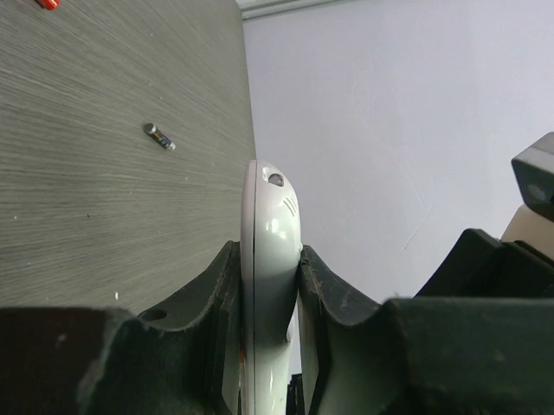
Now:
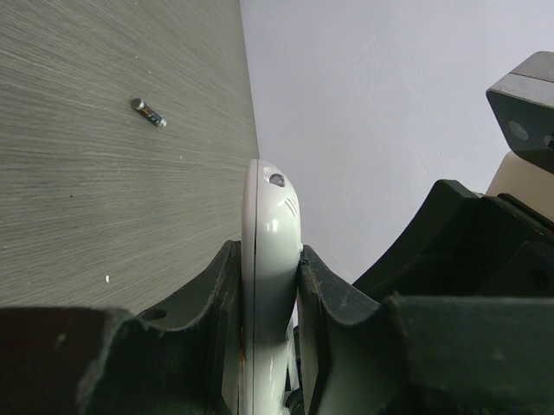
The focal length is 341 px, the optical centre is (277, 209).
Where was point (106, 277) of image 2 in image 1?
[116, 294]
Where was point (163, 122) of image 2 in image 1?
[172, 145]
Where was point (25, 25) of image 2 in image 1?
[57, 58]
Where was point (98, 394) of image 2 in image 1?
on the gripper
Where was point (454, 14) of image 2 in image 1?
[446, 49]
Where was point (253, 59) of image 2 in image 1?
[254, 84]
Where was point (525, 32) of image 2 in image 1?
[512, 68]
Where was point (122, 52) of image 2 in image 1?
[138, 80]
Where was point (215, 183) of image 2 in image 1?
[217, 204]
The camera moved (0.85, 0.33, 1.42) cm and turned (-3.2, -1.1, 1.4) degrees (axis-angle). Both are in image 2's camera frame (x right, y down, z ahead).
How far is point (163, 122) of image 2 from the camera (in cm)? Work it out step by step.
In image 1: (172, 145)
Lens distortion: small
Corrected for the turn = (172, 145) rotated by (3.2, 1.1, -1.4) degrees = (176, 128)
Shift in x = 176 - 163 = 13 px
Pixels from centre = 176 - 277 = -101 px
Depth = (focal length * move right - pixels from centre * move ahead) / shift = (341 * 0.85 - (-101) * 1.42) / 13 = (289.85 - (-143.42)) / 13 = 433.27 / 13 = 33.3 cm
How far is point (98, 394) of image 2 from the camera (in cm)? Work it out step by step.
In image 1: it moves with the camera, so can't triangulate
Depth ≈ 3.3 cm
